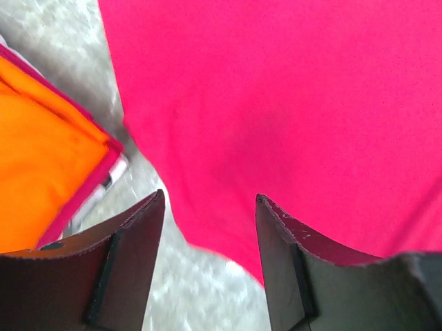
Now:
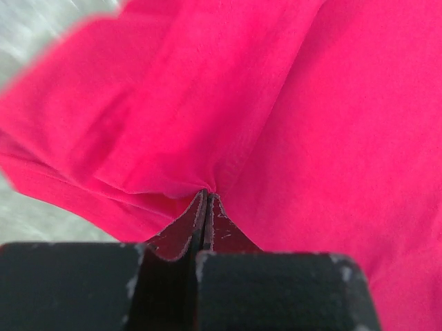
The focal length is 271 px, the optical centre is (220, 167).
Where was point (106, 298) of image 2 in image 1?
on the gripper
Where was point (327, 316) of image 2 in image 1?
on the gripper
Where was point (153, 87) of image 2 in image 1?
[250, 152]
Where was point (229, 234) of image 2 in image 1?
on the gripper
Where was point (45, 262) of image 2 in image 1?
on the gripper
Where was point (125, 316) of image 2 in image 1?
on the gripper
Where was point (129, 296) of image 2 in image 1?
on the gripper
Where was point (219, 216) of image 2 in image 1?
on the gripper
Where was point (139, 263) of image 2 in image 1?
on the gripper
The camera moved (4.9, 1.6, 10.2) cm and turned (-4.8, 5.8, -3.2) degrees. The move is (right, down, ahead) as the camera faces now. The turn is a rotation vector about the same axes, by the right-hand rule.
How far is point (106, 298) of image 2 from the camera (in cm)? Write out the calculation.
Match in image 1: it moves with the camera, so can't triangulate
Depth by eye ≈ 3.0 cm
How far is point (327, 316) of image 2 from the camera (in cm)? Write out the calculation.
Match in image 1: it moves with the camera, so can't triangulate
Depth by eye ≈ 2.9 cm
